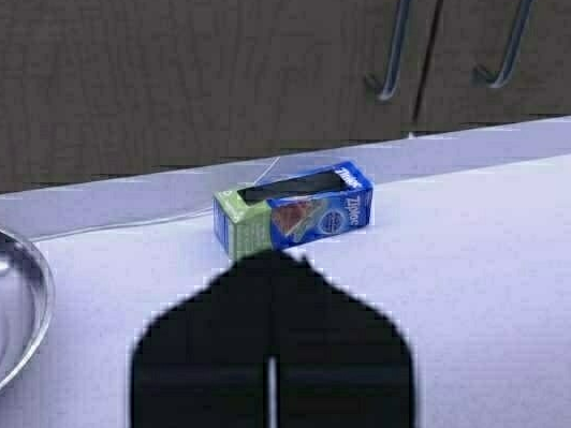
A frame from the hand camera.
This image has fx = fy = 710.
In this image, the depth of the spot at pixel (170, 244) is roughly 0.80 metres.
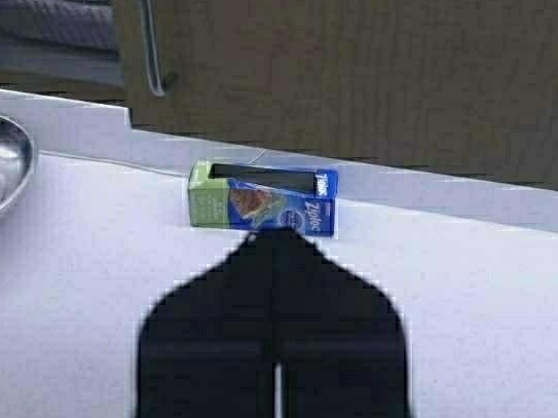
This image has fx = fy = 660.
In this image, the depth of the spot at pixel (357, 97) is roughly 0.38 metres.
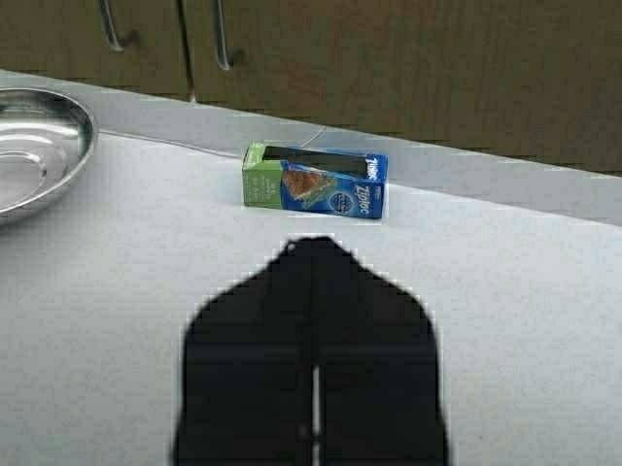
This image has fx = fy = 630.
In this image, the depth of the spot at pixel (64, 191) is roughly 0.75 metres.
